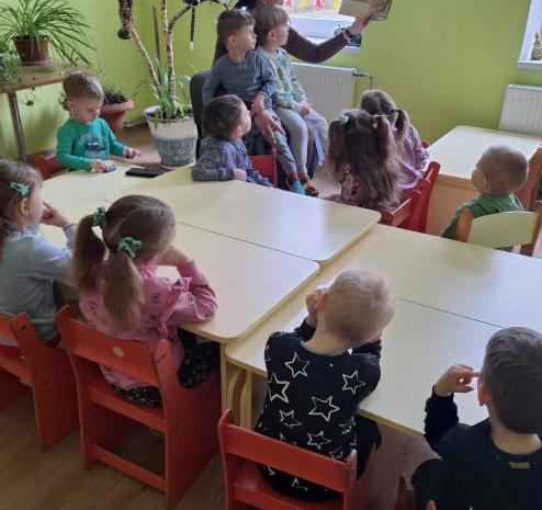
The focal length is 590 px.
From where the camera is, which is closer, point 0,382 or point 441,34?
point 0,382

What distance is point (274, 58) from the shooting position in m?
3.15

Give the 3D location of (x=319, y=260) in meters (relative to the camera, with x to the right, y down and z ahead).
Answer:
(0.16, 0.02, 1.87)

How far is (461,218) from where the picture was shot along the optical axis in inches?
79.3

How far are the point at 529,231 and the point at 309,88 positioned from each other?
282 cm

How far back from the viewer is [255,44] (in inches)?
119

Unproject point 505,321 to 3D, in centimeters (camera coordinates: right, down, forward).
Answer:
(64, 18, 160)

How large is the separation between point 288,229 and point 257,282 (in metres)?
0.39

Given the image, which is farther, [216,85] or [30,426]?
[216,85]

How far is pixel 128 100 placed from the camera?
4406mm

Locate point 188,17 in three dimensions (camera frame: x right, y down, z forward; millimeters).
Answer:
(-700, -2011, 4960)

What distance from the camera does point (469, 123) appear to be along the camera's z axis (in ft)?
13.2

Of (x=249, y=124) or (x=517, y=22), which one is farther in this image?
(x=517, y=22)

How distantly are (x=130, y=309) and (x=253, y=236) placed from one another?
690 mm

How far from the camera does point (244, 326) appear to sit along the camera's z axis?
1.54 m

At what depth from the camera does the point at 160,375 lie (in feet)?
4.84

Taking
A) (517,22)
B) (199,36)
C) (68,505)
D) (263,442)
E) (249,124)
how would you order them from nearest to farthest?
(263,442)
(68,505)
(249,124)
(517,22)
(199,36)

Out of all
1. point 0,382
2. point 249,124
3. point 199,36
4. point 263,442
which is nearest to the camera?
point 263,442

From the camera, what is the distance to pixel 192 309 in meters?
1.53

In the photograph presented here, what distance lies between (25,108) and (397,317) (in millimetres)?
3587

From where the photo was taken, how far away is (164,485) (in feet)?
5.59

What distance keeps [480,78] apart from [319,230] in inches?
94.1

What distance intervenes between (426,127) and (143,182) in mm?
2427
